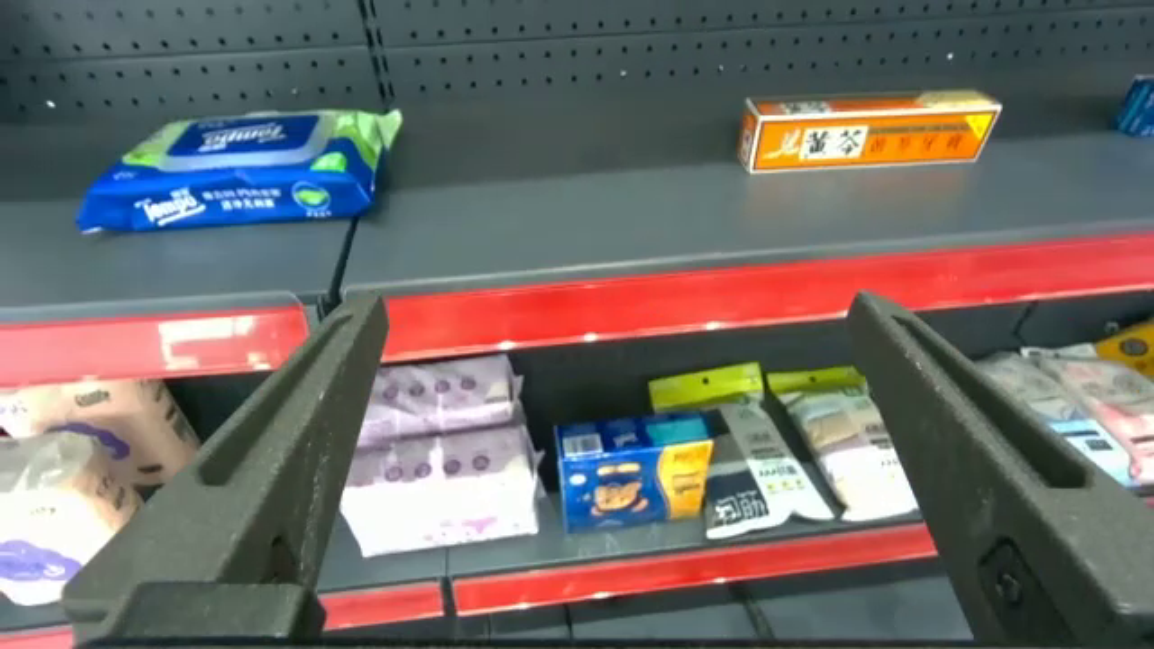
### Width of the orange box please. [inches]
Approx. 2.0 in

### How long is the orange box, measured along its longest visible side in inches?
Approx. 7.7 in

### Can you tell how far the orange box is from the camera in inches?
Approx. 17.8 in

